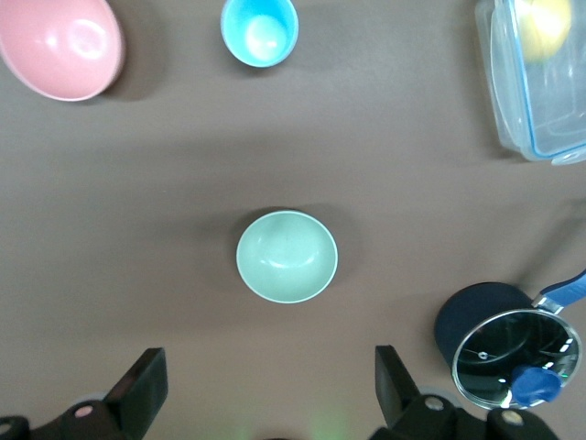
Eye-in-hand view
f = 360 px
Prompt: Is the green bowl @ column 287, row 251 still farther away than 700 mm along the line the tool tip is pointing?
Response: Nope.

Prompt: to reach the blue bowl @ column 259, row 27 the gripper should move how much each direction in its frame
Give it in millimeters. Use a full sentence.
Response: To land the fingertips on the blue bowl @ column 259, row 27, translate the gripper 29 mm left, 256 mm up and 283 mm forward.

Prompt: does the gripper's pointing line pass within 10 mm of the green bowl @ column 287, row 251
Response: Nope.

